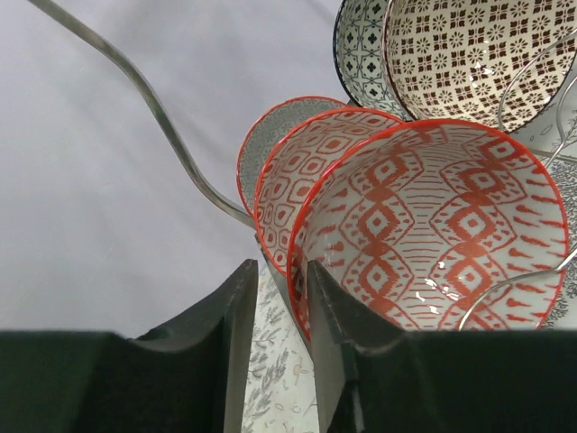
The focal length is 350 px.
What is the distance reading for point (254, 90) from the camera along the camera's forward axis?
1.422ft

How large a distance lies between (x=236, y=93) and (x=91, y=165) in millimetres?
188

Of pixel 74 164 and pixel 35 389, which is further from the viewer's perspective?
pixel 74 164

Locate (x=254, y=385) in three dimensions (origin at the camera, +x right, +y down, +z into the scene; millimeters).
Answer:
(-37, 167, 355)

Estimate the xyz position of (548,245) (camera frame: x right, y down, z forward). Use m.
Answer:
(0.111, 0.010, 0.148)

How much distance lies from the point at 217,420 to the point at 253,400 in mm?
304

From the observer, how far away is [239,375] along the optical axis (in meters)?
0.089

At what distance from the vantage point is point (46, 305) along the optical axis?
42.1 cm

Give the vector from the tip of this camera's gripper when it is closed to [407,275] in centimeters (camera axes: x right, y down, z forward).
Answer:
(6.2, 0.8, 2.5)

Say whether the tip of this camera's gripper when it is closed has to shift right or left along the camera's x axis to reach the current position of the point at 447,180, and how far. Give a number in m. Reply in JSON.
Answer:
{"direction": "right", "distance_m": 0.075}

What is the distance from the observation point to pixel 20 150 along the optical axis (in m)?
0.367

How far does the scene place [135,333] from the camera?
46.8cm

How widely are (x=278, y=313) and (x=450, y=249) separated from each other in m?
0.253

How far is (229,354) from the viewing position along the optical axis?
7.3 cm

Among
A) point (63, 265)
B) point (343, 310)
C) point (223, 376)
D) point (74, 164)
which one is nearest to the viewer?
point (223, 376)

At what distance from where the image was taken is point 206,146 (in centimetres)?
43.3

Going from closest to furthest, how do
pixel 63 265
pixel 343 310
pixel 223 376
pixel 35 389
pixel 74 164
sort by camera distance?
1. pixel 35 389
2. pixel 223 376
3. pixel 343 310
4. pixel 74 164
5. pixel 63 265

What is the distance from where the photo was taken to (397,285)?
0.570 ft

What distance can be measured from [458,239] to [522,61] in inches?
5.62

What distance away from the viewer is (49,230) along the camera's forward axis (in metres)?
0.399

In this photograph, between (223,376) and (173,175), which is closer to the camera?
(223,376)

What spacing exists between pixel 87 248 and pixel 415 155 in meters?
0.406

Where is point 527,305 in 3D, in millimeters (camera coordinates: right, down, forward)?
(104, 37, 152)

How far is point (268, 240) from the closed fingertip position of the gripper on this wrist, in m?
0.067

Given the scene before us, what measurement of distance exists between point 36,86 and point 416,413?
45.1 cm

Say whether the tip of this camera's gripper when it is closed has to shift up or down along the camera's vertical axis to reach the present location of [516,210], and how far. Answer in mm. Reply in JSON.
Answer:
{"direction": "up", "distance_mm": 23}

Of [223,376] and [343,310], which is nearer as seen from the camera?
[223,376]
